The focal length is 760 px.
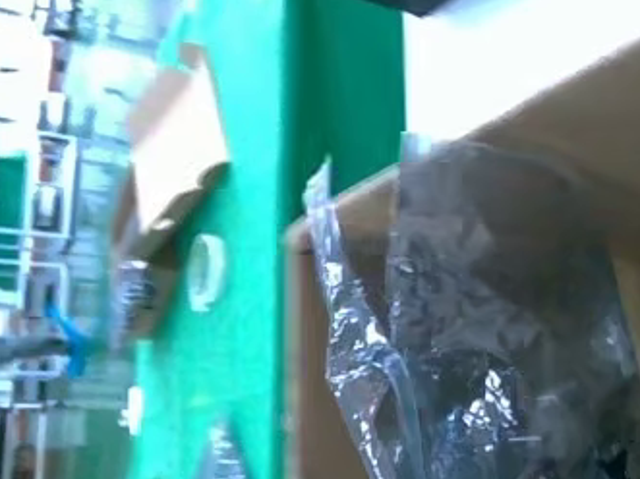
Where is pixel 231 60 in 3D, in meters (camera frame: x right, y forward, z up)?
(-0.111, 1.001, 0.228)

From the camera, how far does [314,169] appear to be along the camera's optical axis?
0.827 metres

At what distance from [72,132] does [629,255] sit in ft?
22.503

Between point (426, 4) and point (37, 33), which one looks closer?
point (426, 4)

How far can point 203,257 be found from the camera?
970mm

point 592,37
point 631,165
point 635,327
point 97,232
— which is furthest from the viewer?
point 97,232

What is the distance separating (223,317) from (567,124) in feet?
2.448

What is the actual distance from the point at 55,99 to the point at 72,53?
1.470 feet

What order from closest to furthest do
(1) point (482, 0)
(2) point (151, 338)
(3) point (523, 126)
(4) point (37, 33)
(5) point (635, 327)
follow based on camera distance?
(3) point (523, 126)
(5) point (635, 327)
(1) point (482, 0)
(2) point (151, 338)
(4) point (37, 33)

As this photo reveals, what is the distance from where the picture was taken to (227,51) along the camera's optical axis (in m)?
1.021

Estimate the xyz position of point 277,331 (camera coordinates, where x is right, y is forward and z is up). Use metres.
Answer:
(-0.042, 0.770, -0.093)

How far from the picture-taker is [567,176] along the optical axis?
233 mm

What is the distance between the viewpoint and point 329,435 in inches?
11.63

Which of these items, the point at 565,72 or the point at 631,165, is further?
the point at 631,165

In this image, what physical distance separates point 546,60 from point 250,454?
523 mm

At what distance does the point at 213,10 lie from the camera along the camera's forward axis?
3.595 ft

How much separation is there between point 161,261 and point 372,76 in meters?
0.416

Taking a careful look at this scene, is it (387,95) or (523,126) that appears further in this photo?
(387,95)

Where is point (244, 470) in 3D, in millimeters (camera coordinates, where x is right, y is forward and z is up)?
(-78, 787, -240)

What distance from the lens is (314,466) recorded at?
29.0 centimetres

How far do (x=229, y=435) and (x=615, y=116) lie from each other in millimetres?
706

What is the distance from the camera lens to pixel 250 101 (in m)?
0.923

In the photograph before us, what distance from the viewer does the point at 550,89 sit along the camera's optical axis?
18.3cm
